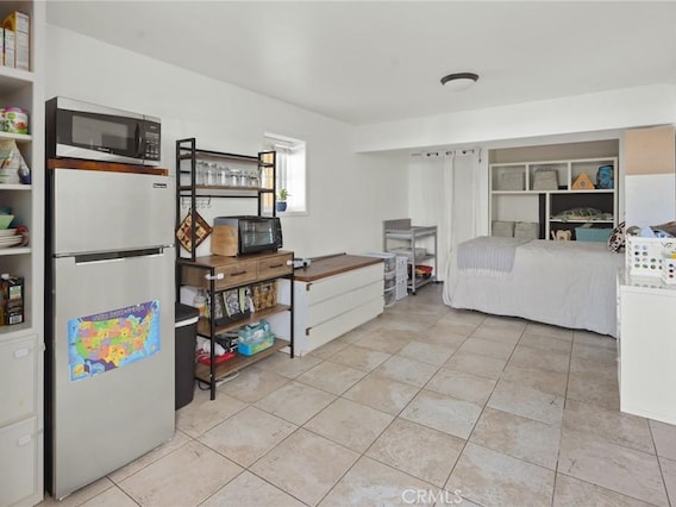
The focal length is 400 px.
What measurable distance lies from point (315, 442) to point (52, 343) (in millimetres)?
1377

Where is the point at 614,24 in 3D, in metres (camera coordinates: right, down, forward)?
(1.66, -1.38, 2.44)

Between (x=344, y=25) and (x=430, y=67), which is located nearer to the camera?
(x=344, y=25)

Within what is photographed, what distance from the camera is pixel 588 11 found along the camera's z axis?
2275 mm

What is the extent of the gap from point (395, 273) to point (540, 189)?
8.57ft

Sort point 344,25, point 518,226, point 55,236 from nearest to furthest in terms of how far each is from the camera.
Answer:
1. point 55,236
2. point 344,25
3. point 518,226

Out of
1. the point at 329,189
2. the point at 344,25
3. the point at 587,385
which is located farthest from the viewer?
the point at 329,189

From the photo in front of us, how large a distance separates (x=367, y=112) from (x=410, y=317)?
7.79 feet

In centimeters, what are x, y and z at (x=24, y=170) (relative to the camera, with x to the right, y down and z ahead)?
(-132, -35, 168)

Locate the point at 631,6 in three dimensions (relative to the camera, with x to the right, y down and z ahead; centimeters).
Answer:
(161, -136, 223)

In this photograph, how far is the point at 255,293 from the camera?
3.32 metres

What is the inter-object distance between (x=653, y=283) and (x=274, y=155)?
294cm

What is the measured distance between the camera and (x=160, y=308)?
2092 millimetres

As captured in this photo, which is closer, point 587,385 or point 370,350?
point 587,385

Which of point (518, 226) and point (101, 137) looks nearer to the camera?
point (101, 137)

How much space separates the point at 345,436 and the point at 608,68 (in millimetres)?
3372

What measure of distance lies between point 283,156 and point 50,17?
232 cm

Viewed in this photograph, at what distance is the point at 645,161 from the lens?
3.43 metres

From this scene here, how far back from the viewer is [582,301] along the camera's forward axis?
408 centimetres

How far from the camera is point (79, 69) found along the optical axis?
2.47m

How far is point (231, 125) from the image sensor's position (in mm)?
3460

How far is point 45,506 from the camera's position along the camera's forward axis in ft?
5.64

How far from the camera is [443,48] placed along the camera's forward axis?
2738 millimetres
